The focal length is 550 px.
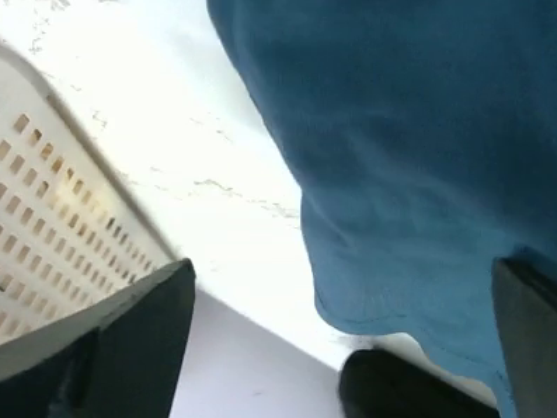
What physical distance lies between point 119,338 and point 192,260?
0.294 meters

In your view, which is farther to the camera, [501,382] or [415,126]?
[501,382]

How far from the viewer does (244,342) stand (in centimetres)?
51.4

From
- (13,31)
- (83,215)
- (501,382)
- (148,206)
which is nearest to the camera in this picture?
(501,382)

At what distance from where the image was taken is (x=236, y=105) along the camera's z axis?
0.164 meters

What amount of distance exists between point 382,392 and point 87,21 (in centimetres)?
21.0

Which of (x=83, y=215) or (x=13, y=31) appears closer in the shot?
(x=13, y=31)

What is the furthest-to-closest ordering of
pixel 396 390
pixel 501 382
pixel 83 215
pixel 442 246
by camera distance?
pixel 83 215, pixel 396 390, pixel 501 382, pixel 442 246

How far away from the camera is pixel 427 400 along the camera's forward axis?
269mm

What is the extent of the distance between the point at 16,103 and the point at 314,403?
1.160 feet

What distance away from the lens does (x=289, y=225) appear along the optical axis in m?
0.224

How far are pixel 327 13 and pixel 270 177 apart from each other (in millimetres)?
97

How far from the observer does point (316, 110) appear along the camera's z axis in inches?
4.63

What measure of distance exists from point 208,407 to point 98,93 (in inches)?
13.63

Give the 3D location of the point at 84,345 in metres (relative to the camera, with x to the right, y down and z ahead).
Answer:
(-0.031, 0.022, 0.093)

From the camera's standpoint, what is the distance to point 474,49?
9.0cm

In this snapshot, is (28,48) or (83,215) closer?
(28,48)

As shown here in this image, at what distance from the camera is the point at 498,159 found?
4.00 inches

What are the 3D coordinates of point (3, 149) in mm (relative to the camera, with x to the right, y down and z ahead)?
(-110, -24, 236)

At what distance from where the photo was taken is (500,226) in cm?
11.2

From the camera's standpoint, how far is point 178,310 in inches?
5.49

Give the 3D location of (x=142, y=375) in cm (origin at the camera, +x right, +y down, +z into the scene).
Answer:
(-2.7, 3.4, 11.6)

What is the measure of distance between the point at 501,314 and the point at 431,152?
53mm
